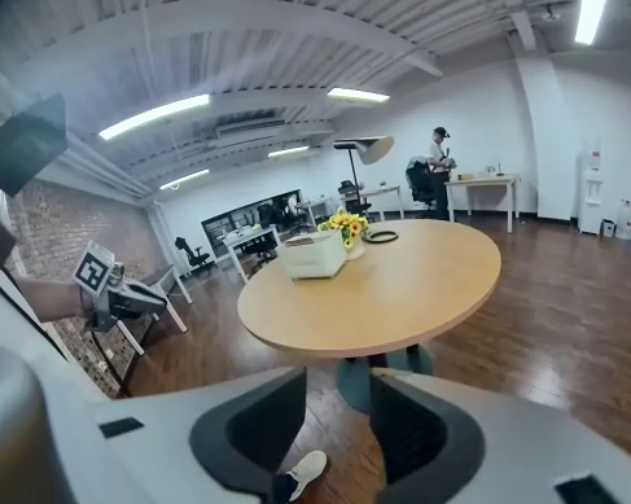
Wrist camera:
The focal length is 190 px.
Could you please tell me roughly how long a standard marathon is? A standard marathon is about 42.2 kilometres long.
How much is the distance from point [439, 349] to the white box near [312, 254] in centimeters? Best guess: 101.5 centimetres.
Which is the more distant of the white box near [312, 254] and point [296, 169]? Looks like point [296, 169].
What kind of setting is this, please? An open office-like room
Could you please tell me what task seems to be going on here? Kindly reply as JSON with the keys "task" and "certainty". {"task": "someone seems to be operating a hand-held gripper device near a round table, possibly to handle the items on it", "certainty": "low"}
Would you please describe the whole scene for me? This is a wide, fisheye view of an open room with a brick wall on the left, white walls and long ceiling lights. A round wooden table stands in the middle with a white box-like object, yellow flowers, a dark ring and a lamp on or near it. A person in a dark cap stands by a desk in the background, and dark gripper fingers are visible at the bottom.
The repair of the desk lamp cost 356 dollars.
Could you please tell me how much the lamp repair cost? The lamp repair cost 356 dollars.
